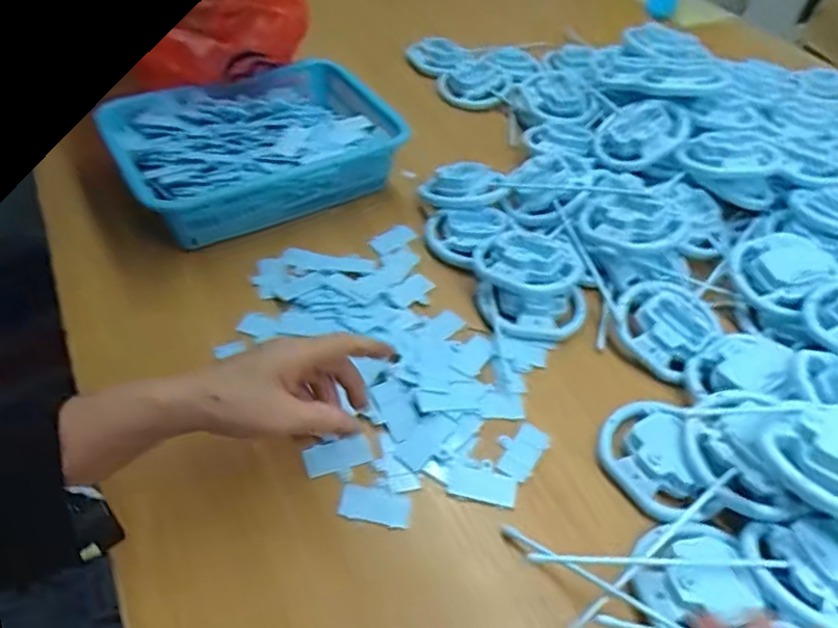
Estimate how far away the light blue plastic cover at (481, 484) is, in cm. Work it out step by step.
Endpoints: (446, 477), (516, 493)
True span: about 5.5 cm
Span in the image = sqrt((516 - 446)^2 + (493 - 477)^2) = 72 px
Focal length: about 620 px
Depth = focal length * true span / span in the image = 620 * 5.5 / 72 = 47.4 cm
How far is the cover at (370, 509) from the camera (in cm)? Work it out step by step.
Endpoints: (339, 497), (411, 513)
True span: about 5.4 cm
Span in the image = sqrt((411 - 339)^2 + (513 - 497)^2) = 74 px
Depth = focal length * true span / span in the image = 620 * 5.4 / 74 = 45.2 cm
